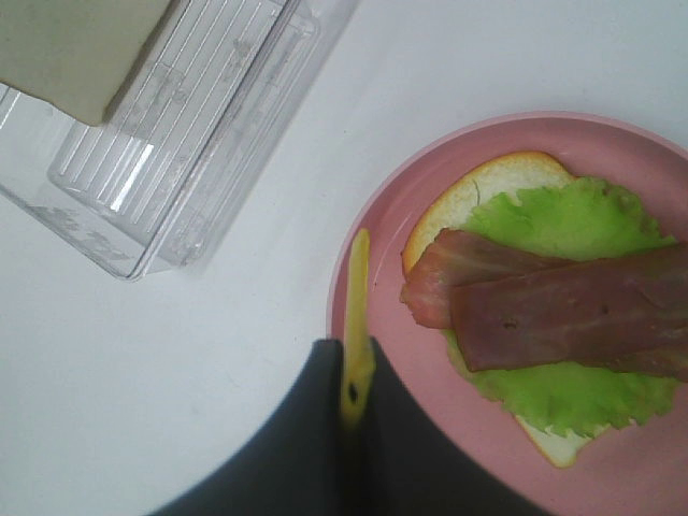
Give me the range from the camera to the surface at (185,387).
32.1 cm.

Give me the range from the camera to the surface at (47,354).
34.4 cm.

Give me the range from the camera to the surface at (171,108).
33.4 cm.

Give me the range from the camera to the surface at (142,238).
33.2 cm.

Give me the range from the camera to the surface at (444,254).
25.7 cm.

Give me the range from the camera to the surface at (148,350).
32.8 cm.

